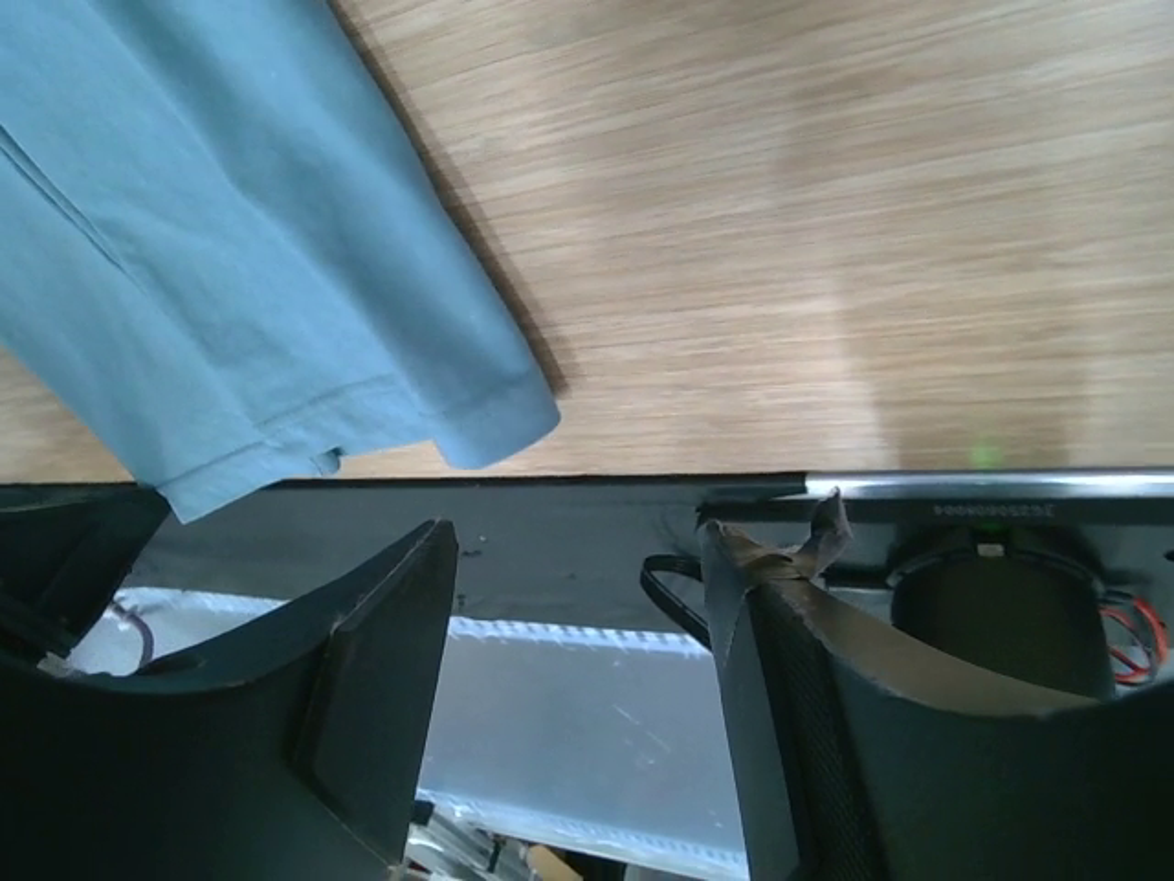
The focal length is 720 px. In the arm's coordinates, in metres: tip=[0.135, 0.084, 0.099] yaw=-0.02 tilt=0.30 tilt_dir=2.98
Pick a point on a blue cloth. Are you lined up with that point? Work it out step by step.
Blue cloth: at (246, 289)
Spot straight below the gripper: (669, 286)
Gap right in the picture: about -0.144 m
Gap up in the picture: about -0.025 m
Picture right, in the arm's axes = (cos(yaw), sin(yaw)) = (cos(-0.02), sin(-0.02)) = (1.000, -0.020)
Picture up, in the arm's axes = (-sin(yaw), cos(yaw)) = (0.020, 1.000)
Move = gap right * picture right + gap up * picture up = -0.144 * (1.000, -0.020) + (-0.025) * (0.020, 1.000) = (-0.144, -0.022) m
Target = tip + move = (0.135, 0.084) + (-0.144, -0.022) = (-0.009, 0.062) m
Distance to move = sqrt((-0.144)^2 + (-0.022)^2) = 0.146 m
Lined up (within 0.02 m)? 0.146 >= 0.02, so no
